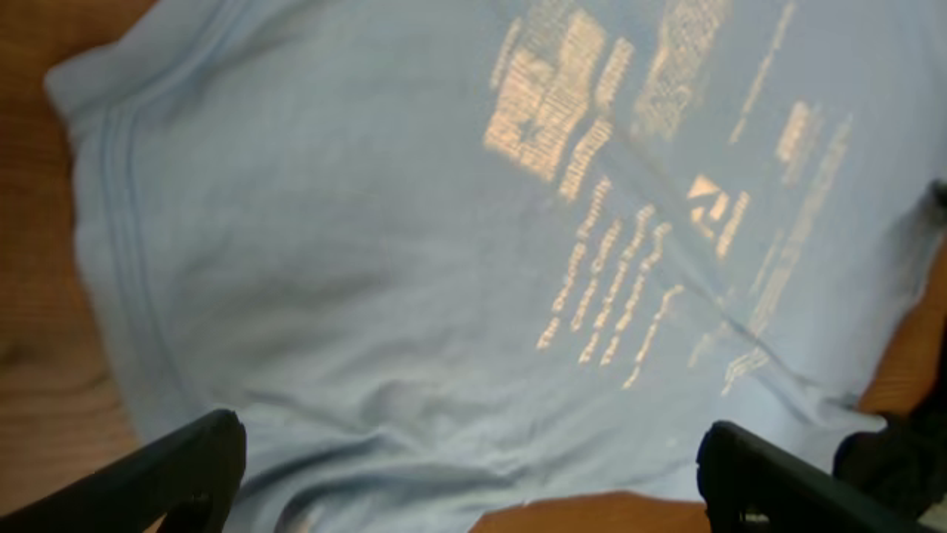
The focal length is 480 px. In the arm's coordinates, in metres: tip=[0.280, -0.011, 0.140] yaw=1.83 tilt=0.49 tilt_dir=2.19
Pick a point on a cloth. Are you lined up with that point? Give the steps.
Cloth: pixel (497, 237)
Spot straight below the gripper: (331, 253)
Gap right in the picture ≈ 0.090 m
Gap up in the picture ≈ -0.002 m
Picture right, in the arm's axes = (cos(yaw), sin(yaw)) = (cos(1.83), sin(1.83)) = (-0.256, 0.967)
Picture up, in the arm's axes = (-sin(yaw), cos(yaw)) = (-0.967, -0.256)
Move = gap right · picture right + gap up · picture up = 0.090 · (-0.256, 0.967) + (-0.002) · (-0.967, -0.256) = (-0.021, 0.088) m
New position = tip + move = (0.280, -0.011) + (-0.021, 0.088) = (0.259, 0.077) m
Distance to move = √((-0.021)² + 0.088²) = 0.090 m
Lined up (within 0.02 m)? 0.090 ≥ 0.02, so no
